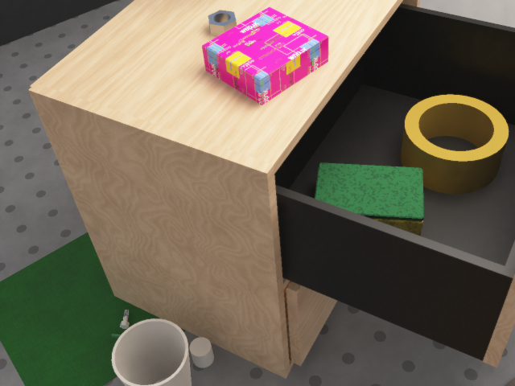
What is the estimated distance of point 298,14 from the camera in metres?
0.639

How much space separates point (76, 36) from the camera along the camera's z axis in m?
1.253

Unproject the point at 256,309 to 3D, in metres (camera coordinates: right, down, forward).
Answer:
(-0.001, 0.118, 0.652)

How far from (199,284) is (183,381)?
0.100 metres

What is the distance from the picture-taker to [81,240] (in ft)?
2.941

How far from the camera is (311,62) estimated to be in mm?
563

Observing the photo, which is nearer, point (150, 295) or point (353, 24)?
point (353, 24)

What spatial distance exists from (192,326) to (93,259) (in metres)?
0.191

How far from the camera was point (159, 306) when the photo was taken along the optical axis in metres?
0.776

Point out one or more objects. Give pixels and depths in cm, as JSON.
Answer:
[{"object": "sponge", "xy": [375, 192], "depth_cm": 63.9}, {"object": "box", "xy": [265, 55], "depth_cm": 54.8}]

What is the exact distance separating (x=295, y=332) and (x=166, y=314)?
182 mm

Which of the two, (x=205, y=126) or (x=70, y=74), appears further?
(x=70, y=74)

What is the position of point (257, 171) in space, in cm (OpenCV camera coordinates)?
(0.0, -1.6, 49.4)

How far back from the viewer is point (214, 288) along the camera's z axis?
66.8 cm

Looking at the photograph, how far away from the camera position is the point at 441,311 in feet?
1.732

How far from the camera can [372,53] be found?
2.520 feet

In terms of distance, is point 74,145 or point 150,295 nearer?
point 74,145

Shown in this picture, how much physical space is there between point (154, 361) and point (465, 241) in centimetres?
35.8
